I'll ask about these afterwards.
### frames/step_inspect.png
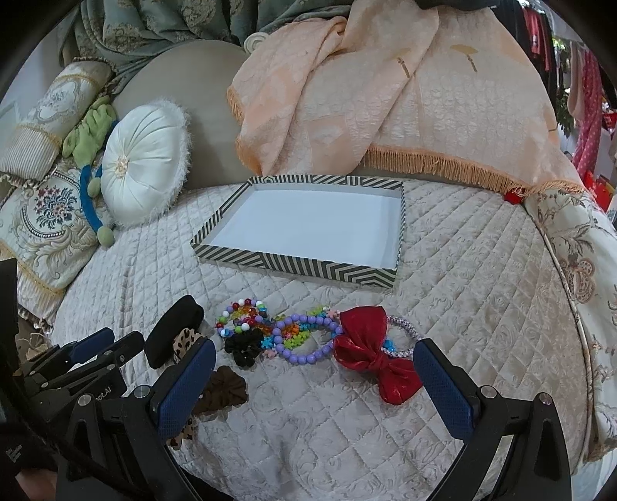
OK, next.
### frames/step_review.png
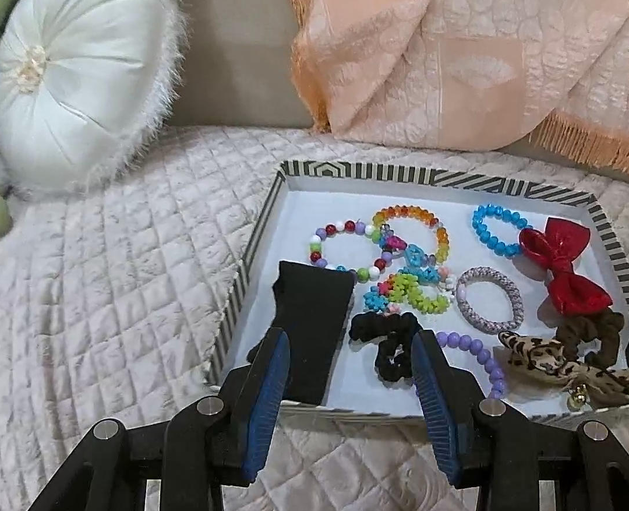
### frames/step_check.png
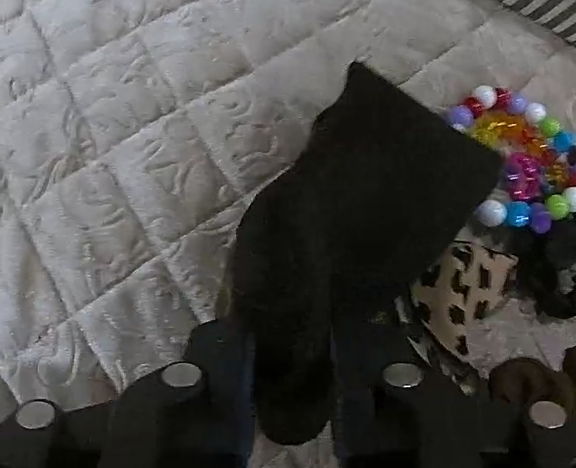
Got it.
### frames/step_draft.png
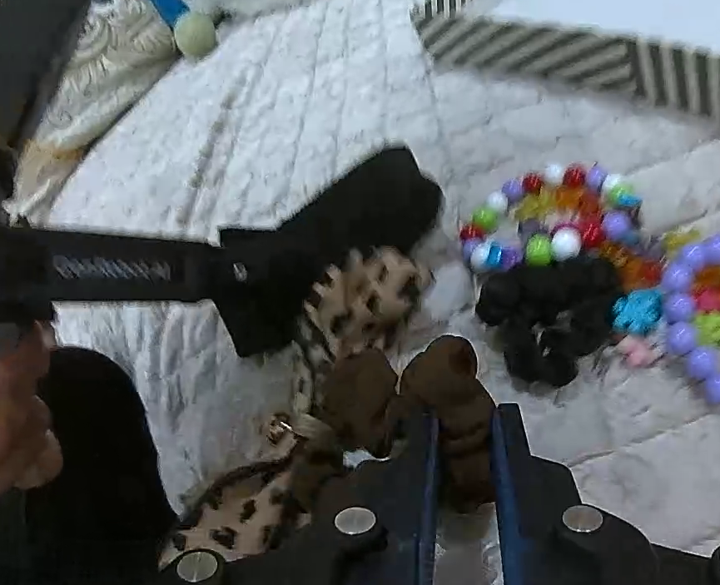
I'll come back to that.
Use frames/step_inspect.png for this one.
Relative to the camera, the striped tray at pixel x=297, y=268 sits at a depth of 0.313 m.
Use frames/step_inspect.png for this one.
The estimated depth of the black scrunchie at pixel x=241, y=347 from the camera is 0.246 m.
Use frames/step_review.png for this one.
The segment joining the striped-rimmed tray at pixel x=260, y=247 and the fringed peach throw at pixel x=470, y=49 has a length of 0.305 m.
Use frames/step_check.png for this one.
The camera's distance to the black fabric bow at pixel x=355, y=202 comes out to 0.109 m.
